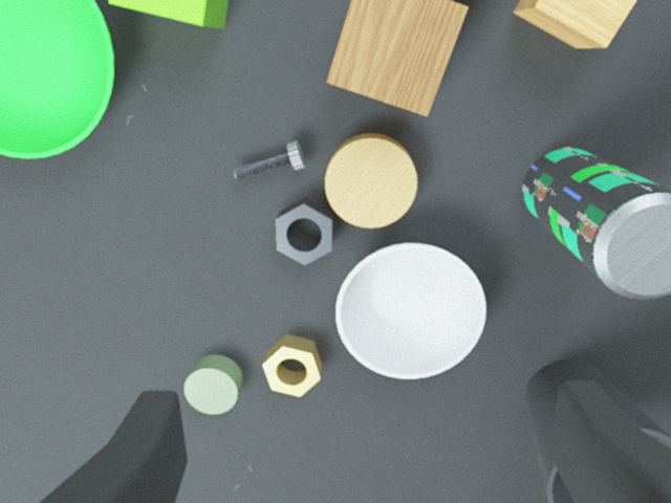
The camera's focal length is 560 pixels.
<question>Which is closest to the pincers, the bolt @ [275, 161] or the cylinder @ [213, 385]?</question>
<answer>bolt</answer>
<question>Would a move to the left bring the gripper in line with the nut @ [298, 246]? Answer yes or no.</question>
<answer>yes</answer>
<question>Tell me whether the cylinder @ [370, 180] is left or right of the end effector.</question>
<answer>right</answer>
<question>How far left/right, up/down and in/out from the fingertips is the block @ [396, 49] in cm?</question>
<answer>right: 3.0; up: 7.6; forward: 21.3</answer>
